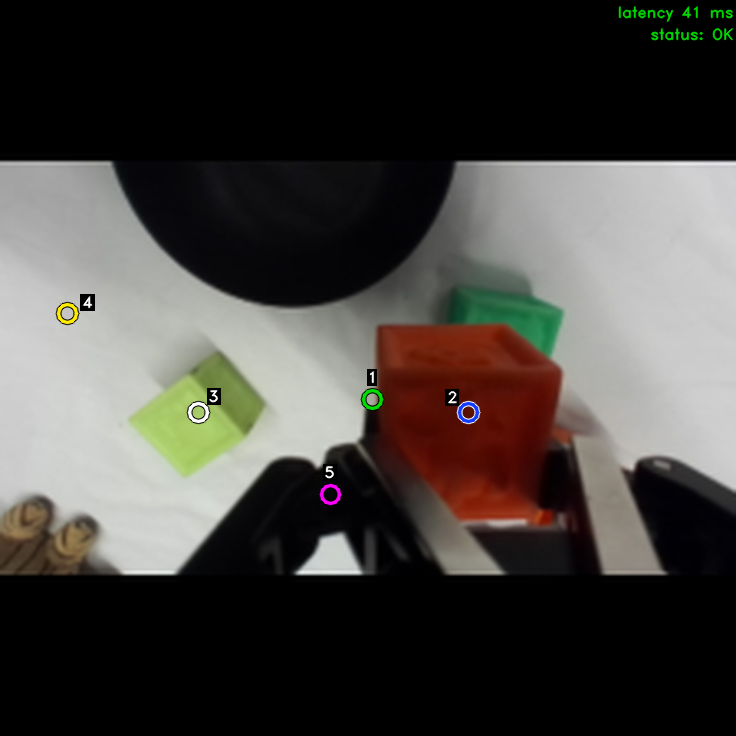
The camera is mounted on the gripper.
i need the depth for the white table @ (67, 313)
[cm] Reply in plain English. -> The distance from the camera to the white table @ (67, 313) is 29.0 cm.
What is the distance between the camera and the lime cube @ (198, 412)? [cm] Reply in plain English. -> From the viewpoint of this photo, the lime cube @ (198, 412) is 25.6 cm away.
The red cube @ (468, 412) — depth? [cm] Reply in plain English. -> Looking through the camera, the red cube @ (468, 412) is about 11.7 cm away.
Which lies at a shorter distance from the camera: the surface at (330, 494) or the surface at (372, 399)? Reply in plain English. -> Weighing the surface at (330, 494) against the surface at (372, 399) for camera distance, the nearer is the surface at (330, 494).
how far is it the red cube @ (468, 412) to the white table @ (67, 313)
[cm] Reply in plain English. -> The red cube @ (468, 412) and the white table @ (67, 313) are 30.8 cm apart.
